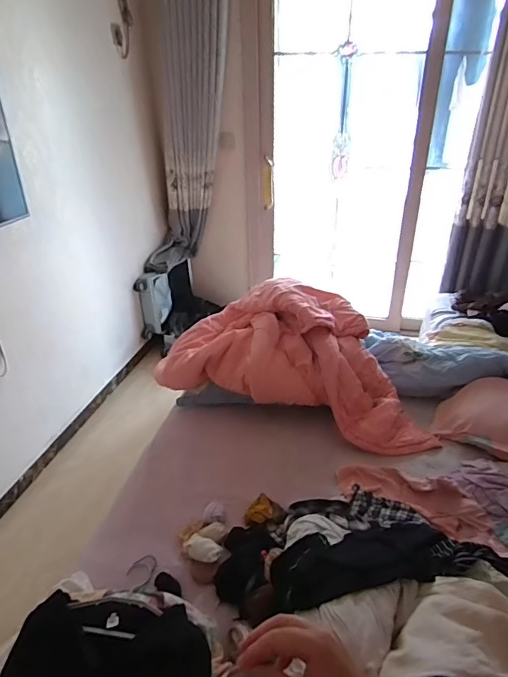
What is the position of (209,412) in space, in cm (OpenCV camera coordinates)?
(-16.4, 27.3, 167.2)

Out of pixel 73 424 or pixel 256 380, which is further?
pixel 73 424

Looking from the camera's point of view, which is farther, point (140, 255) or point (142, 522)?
point (140, 255)

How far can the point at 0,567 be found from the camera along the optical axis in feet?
5.636

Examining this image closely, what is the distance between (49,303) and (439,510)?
177.8 centimetres

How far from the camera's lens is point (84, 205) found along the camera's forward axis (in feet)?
7.395

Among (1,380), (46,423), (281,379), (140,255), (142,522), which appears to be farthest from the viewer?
(140,255)

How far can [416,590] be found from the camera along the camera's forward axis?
98.2 centimetres

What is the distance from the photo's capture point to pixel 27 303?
195.1 centimetres

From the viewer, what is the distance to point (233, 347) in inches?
64.37

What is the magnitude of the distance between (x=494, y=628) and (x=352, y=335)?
105.1 centimetres

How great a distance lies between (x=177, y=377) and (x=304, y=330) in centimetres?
50.2

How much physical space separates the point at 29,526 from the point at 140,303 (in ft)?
4.648

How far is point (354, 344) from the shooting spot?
169.5 centimetres

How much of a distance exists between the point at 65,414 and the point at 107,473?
364 millimetres

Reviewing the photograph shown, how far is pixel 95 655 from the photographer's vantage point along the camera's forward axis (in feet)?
3.064

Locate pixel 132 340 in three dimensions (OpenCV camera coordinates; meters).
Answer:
(-0.739, 0.016, 2.816)

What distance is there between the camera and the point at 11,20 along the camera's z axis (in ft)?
5.733

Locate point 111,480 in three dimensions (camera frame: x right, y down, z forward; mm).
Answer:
(-650, 648, 2073)

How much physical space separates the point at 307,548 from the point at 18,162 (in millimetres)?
1701

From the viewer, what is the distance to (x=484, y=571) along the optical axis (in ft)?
3.321

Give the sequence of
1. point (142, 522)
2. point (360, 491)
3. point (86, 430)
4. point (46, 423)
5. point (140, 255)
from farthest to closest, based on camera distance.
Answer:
1. point (140, 255)
2. point (86, 430)
3. point (46, 423)
4. point (142, 522)
5. point (360, 491)
